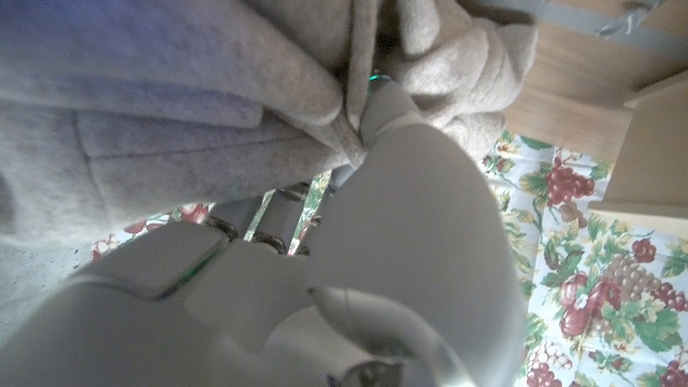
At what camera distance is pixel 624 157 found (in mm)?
223

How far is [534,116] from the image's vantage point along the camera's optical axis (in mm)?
347

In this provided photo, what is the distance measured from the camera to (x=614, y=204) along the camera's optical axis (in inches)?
8.58

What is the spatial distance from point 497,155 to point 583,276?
260 mm

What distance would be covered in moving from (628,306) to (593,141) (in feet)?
1.075

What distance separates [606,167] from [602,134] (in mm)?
163

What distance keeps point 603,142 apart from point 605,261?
230mm

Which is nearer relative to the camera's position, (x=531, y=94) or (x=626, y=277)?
(x=531, y=94)

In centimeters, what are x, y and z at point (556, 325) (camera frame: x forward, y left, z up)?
(46.9, -41.3, -22.4)

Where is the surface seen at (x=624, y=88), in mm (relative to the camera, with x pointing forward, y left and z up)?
(230, -267, 100)

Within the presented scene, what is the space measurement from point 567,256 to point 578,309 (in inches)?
4.50

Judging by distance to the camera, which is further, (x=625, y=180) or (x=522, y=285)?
(x=522, y=285)

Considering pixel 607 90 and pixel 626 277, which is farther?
pixel 626 277

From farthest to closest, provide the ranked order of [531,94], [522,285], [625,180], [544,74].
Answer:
[522,285] → [531,94] → [544,74] → [625,180]

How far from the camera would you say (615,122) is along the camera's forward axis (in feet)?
0.969

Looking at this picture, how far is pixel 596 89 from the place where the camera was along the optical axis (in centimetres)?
24.2

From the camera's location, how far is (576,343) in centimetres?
47.7

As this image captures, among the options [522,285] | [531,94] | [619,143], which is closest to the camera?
[531,94]

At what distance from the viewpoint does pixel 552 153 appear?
17.79 inches

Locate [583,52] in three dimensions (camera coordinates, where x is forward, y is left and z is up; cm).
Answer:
(19.9, -19.8, 11.5)

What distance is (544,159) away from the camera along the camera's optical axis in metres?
0.455

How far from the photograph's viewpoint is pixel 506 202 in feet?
1.557

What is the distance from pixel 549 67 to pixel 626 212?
0.138 meters
